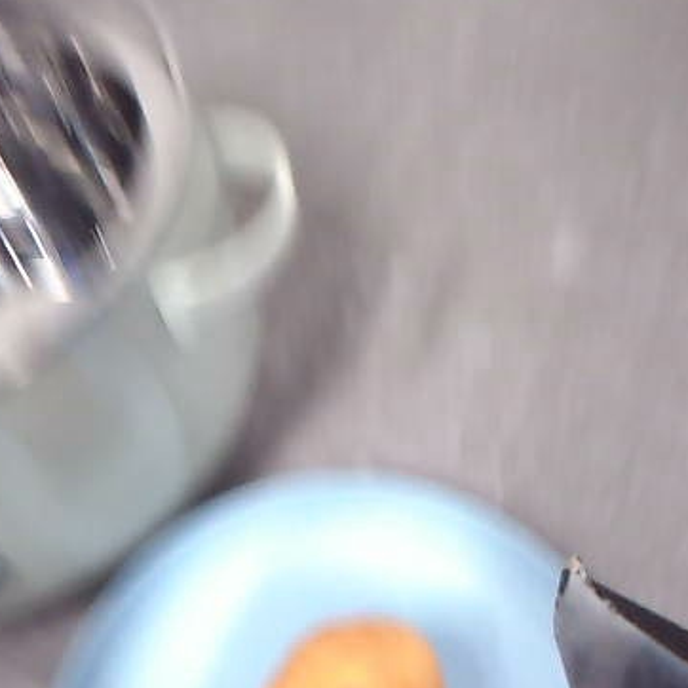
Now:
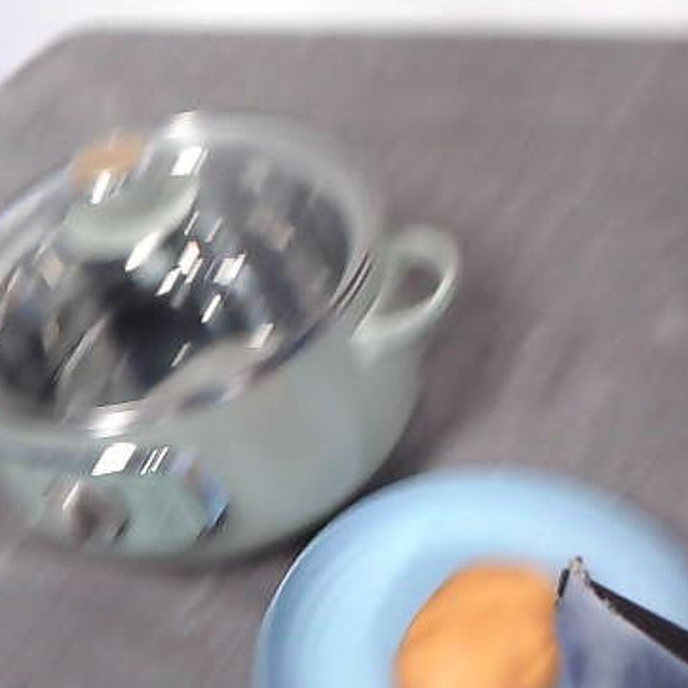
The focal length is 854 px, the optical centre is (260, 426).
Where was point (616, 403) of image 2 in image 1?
[504, 360]
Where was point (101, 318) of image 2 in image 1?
out of view
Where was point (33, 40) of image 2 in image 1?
out of view
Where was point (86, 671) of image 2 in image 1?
out of view
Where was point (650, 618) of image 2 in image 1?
on the gripper
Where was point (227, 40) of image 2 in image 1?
out of view
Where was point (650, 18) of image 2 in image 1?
out of view
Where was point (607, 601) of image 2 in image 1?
on the gripper
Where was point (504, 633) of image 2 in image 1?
out of view
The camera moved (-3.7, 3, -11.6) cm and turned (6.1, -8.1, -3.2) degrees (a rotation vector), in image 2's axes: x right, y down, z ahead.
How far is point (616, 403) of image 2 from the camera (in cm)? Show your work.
Same point in image 1: (504, 360)
Lens distortion: small
With the camera's turn undone = (504, 360) rotated by (-6.1, 8.1, 3.2) degrees = (641, 468)
Parallax in y = 468 - 403 = 65 px
Pixels from centre = 468 - 426 = 42 px
Depth = (focal length × move down - pixels from centre × move ahead) / parallax = (854 × 3 - 42 × (-11.6)) / 65 = (2562 - (-487.2)) / 65 = 3049.2 / 65 = 46.9 cm
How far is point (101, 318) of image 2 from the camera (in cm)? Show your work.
Same point in image 1: out of view, so can't triangulate
Depth ≈ 51.3 cm
